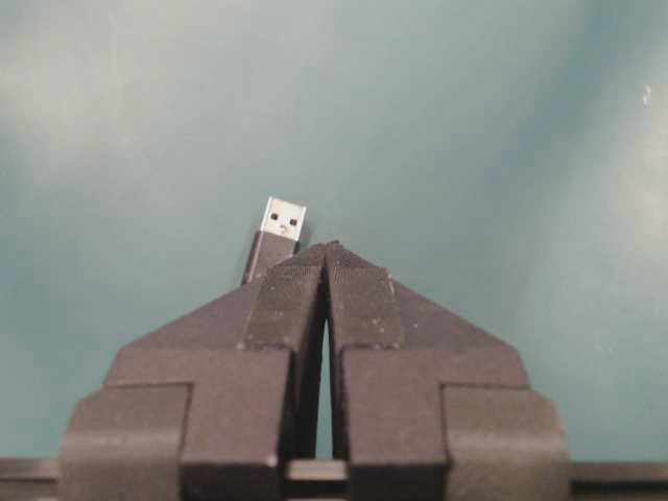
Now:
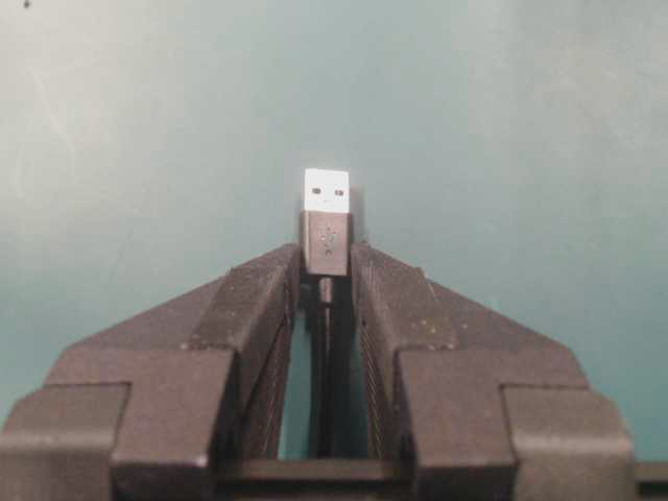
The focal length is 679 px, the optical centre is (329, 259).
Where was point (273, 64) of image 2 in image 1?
[228, 202]
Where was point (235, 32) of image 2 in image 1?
[209, 172]
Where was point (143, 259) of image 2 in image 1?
[78, 305]
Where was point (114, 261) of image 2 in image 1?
[55, 299]
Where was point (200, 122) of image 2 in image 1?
[160, 223]
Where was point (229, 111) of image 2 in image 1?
[184, 222]
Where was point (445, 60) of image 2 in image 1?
[348, 242]
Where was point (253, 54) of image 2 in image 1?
[216, 191]
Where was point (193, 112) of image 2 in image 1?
[158, 214]
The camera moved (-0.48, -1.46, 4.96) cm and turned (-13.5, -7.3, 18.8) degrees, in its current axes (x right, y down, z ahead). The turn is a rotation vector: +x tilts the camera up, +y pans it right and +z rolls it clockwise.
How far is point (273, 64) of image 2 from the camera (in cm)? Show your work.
Match in image 1: (228, 202)
Lens distortion: small
Corrected for the turn = (228, 202) rotated by (13.5, 7.3, -18.8) degrees = (272, 62)
Shift in y = 62 - 64 = -2 px, too small to triangulate
Depth ≈ 16.2 cm
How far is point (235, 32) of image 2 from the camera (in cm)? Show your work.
Match in image 1: (209, 172)
Lens distortion: small
Corrected for the turn = (209, 172) rotated by (13.5, 7.3, -18.8) degrees = (243, 39)
Shift in x = 243 - 235 = 8 px, too small to triangulate
Depth ≈ 16.3 cm
